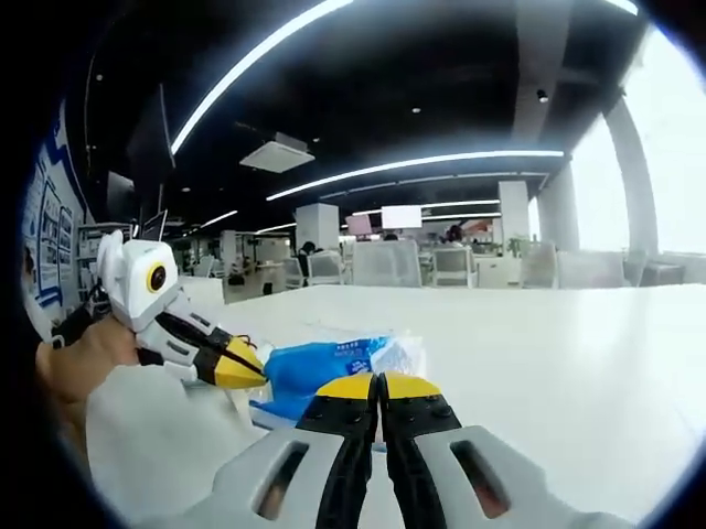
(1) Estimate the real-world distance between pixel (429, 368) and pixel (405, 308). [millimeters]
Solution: roughly 376 millimeters
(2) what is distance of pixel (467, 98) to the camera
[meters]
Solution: Depth: 2.283 meters.
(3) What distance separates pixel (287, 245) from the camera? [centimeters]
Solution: That's 499.9 centimeters.
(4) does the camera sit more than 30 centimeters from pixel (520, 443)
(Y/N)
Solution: N
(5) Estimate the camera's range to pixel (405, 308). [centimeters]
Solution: Maybe 70.0 centimeters.
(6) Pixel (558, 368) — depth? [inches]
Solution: Maybe 9.7 inches.
